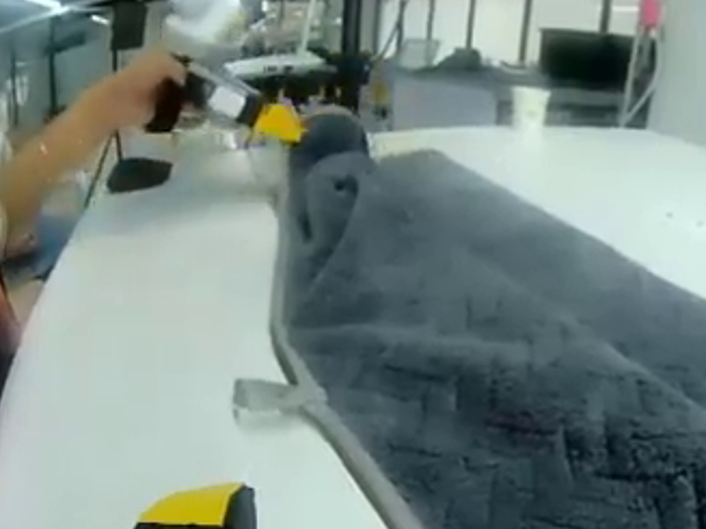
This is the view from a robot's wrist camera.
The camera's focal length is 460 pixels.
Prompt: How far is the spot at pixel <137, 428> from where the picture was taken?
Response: 19.3 cm

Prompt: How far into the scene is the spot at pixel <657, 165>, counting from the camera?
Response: 61.0 cm

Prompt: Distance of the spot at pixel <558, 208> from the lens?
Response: 41.4 cm

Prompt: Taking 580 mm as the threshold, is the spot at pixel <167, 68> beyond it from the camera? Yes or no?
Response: No

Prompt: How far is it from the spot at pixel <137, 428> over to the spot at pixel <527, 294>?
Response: 23.1 cm

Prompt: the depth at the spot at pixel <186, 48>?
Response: 37.7 cm

